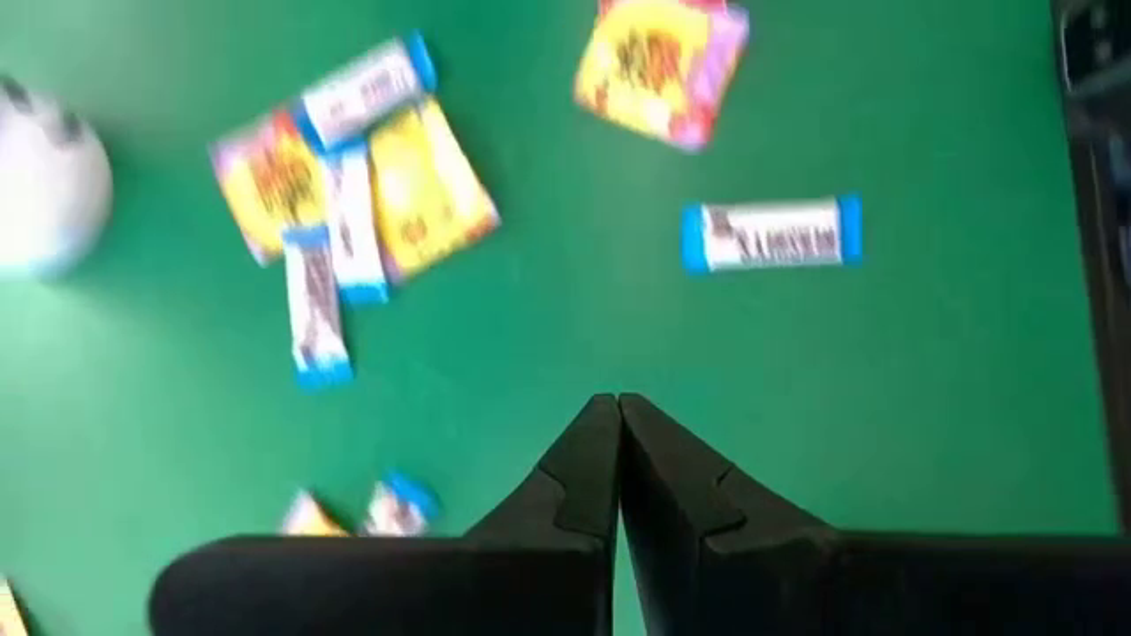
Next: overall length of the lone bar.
3.9 inches.
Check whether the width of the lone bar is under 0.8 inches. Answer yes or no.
No.
